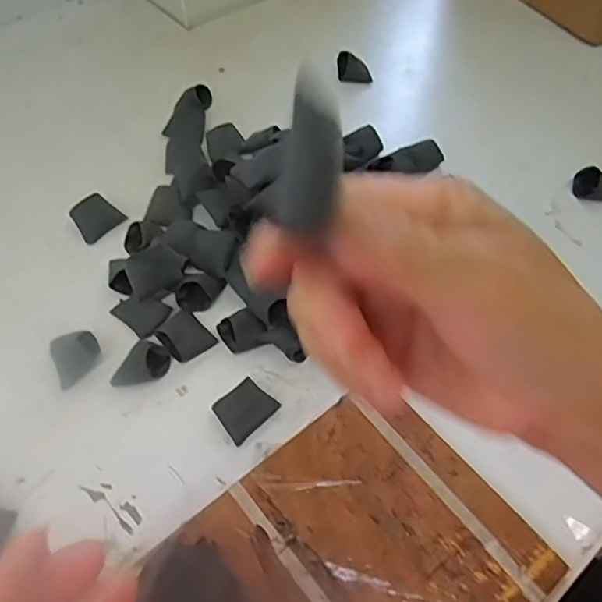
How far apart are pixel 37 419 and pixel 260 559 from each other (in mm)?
200

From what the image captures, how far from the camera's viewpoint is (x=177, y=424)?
414mm

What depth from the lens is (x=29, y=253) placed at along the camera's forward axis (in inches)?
21.53

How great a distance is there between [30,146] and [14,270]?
7.05 inches

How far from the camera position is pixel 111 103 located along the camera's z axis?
656mm

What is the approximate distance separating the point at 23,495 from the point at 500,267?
0.363 metres

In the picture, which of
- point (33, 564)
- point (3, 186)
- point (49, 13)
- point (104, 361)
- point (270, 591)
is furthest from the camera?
point (49, 13)

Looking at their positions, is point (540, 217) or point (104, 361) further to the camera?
point (540, 217)

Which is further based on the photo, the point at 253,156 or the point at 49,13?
the point at 49,13

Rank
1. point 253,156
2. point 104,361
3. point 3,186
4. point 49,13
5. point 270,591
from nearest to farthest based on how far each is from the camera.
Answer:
point 270,591
point 104,361
point 253,156
point 3,186
point 49,13

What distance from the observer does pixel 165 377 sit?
436mm

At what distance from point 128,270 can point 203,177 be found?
0.113 metres

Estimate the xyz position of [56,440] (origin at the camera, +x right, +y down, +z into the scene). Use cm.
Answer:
(-18.0, 10.3, 40.6)

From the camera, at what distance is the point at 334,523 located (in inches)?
14.33

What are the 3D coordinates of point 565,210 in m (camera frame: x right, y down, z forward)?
(0.260, -0.088, 0.543)

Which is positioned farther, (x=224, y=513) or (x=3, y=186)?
(x=3, y=186)

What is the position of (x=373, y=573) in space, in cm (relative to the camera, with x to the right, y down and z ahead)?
(4.6, 17.1, 34.6)

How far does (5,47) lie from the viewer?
2.329 feet

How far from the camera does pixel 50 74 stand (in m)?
0.690

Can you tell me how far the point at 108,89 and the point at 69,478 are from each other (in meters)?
0.480

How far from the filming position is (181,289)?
0.466 meters

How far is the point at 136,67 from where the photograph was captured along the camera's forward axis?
27.16 inches

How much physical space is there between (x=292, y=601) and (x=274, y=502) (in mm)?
60
